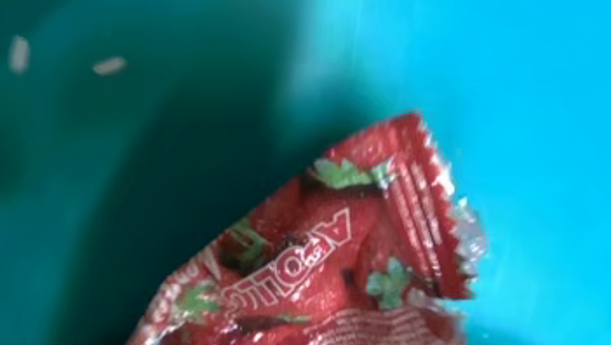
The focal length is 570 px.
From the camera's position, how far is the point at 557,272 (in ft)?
0.512

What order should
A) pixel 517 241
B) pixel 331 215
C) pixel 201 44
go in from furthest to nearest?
pixel 517 241
pixel 201 44
pixel 331 215

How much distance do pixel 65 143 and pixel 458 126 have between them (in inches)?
3.66

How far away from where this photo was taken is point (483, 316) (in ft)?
0.514

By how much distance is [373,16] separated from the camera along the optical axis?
13.1cm

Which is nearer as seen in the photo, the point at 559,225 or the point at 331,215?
the point at 331,215

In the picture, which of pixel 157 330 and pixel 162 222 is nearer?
pixel 157 330

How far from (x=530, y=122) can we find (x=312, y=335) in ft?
0.254

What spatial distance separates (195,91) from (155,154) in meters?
0.017

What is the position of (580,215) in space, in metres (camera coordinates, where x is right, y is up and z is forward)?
(0.075, -0.012, 0.152)

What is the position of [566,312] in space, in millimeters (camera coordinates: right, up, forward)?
(76, -41, 160)

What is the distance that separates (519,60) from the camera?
13.8 cm

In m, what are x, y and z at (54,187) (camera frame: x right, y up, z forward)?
(-0.058, -0.004, 0.131)

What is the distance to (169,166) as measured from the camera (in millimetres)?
134

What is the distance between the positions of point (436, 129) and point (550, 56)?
0.033 metres

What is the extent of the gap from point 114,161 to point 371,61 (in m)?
0.064

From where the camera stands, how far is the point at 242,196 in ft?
0.453

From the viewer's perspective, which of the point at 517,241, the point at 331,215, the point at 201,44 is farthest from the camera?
the point at 517,241

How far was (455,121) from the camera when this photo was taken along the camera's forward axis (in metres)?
0.140

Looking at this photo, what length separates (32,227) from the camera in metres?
0.133

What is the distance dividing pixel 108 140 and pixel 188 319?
46 mm

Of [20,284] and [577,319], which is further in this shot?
[577,319]

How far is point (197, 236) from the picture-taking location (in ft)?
0.457
